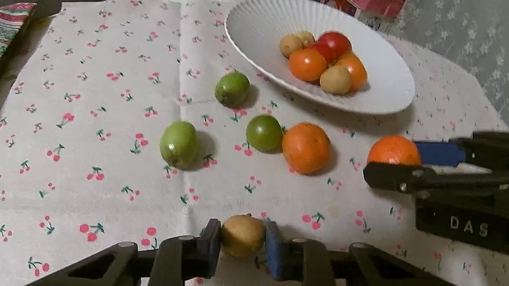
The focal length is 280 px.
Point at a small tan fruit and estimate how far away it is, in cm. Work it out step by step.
Location: (243, 235)
Endpoints: (243, 215), (243, 258)
Size in the image = 258 - 215 = 43 px
True size: about 2.4 cm
Depth = focal length * true size / size in the image = 280 * 2.4 / 43 = 15.6 cm
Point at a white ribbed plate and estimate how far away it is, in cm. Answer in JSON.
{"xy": [258, 25], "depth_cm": 27.5}
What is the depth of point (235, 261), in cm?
16.3
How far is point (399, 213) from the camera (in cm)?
20.3
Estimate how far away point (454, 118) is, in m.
0.311
